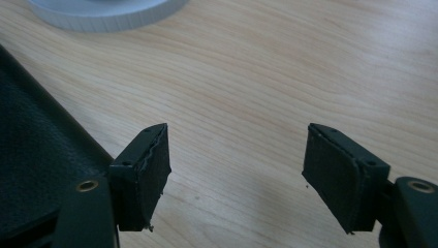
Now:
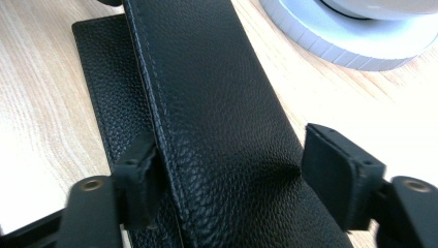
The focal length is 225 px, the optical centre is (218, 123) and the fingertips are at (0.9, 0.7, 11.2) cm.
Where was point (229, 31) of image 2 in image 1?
out of view
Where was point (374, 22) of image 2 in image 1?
out of view
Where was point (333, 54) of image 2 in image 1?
[100, 25]
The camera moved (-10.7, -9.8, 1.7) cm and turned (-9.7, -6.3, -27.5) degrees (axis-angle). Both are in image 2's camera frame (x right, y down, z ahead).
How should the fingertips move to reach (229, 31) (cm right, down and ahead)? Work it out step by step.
In image 1: out of view, so can't triangulate
Depth ≈ 11.3 cm
Right of the camera = (x - centre x) × depth / focal length = (229 - 218) × 11.3 / 225 = 0.6 cm
Down from the camera = (y - centre y) × depth / focal length = (31 - 123) × 11.3 / 225 = -4.6 cm
Offset = (right, down, depth) - fingertips = (0.6, -4.6, 11.3) - (0.9, 0.7, 11.2) = (-0.3, -5.3, 0.1) cm
Between the fingers? no
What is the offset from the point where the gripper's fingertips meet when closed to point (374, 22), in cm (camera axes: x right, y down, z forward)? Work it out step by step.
In image 1: out of view, so can't triangulate
Depth ≈ 17.1 cm
Right of the camera ≈ 12.0 cm
Down from the camera ≈ -7.8 cm
Offset = (right, down, depth) - fingertips = (12.0, -7.8, 17.1) - (0.9, 0.7, 11.2) = (11.1, -8.5, 5.9) cm
Between the fingers? no
